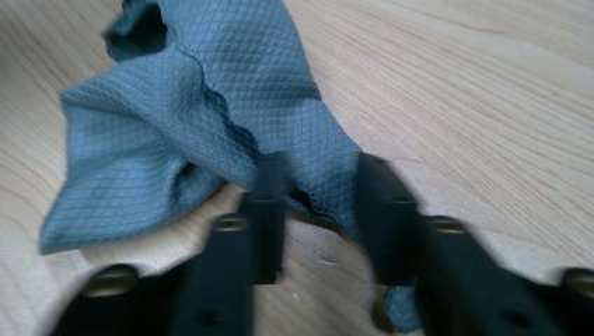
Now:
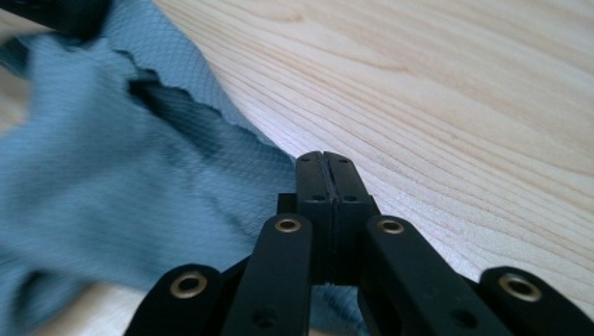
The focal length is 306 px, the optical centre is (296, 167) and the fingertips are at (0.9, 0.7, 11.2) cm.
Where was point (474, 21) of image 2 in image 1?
out of view
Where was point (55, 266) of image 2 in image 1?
[202, 163]
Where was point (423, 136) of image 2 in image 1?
[523, 91]
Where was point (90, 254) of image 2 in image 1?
[229, 158]
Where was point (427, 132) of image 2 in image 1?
[527, 88]
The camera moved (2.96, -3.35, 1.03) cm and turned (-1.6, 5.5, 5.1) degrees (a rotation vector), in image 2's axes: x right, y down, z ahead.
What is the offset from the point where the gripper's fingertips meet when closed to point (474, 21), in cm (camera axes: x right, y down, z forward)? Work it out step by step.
In image 1: out of view, so can't triangulate
Depth by eye ≈ 17.4 cm
Right of the camera = (x − centre x) × depth / focal length = (474 − 296) × 17.4 / 306 = 10.1 cm
Down from the camera = (y − centre y) × depth / focal length = (21 − 167) × 17.4 / 306 = -8.3 cm
Offset = (right, down, depth) − fingertips = (10.1, -8.3, 17.4) − (0.9, 0.7, 11.2) = (9.2, -9.0, 6.2) cm
Is that point where the fingertips would close? no
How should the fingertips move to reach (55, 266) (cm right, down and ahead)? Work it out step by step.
In image 1: (202, 163)
Lens distortion: small
Corrected for the turn = (202, 163) rotated by (1.6, -5.5, -5.1) degrees = (168, 164)
Shift in x = 168 − 55 = 113 px
Pixels from centre = 168 − 296 = -128 px
Depth = (focal length × move right − pixels from centre × move ahead) / shift = (306 × 2.96 − (-128) × 1.03) / 113 = (905.76 − (-131.84)) / 113 = 1037.6 / 113 = 9.2 cm
Right of the camera = (x − centre x) × depth / focal length = (55 − 296) × 9.2 / 306 = -7.2 cm
Down from the camera = (y − centre y) × depth / focal length = (266 − 167) × 9.2 / 306 = 3.0 cm
Offset = (right, down, depth) − fingertips = (-7.2, 3.0, 9.2) − (0.9, 0.7, 11.2) = (-8.1, 2.3, -2.0) cm
Is that point where the fingertips would close? no
